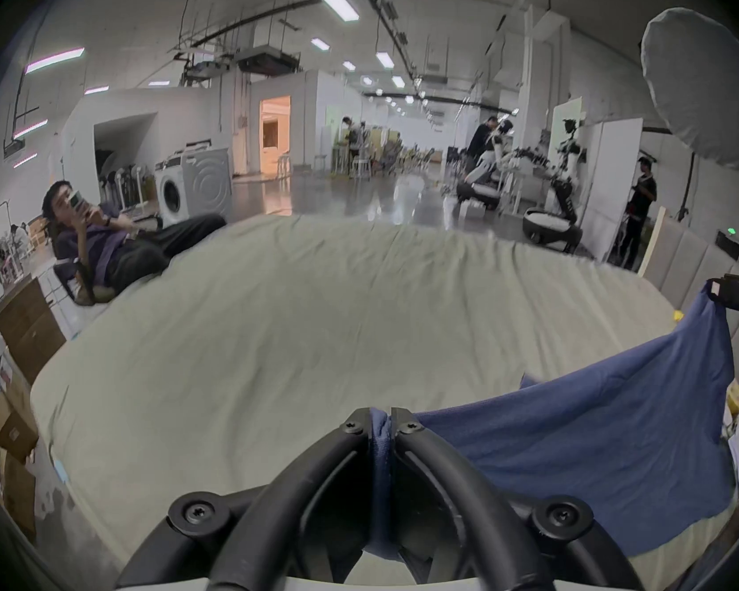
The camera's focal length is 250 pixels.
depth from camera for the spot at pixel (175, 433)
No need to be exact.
about 24 cm
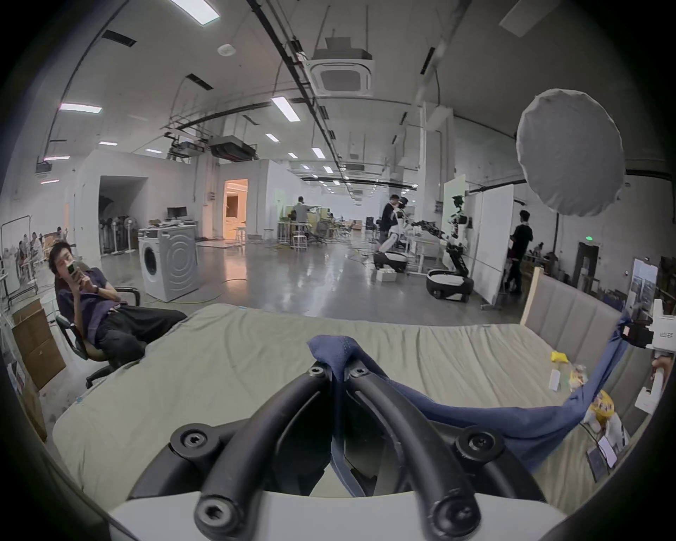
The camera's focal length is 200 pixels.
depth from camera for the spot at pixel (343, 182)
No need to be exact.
about 694 cm
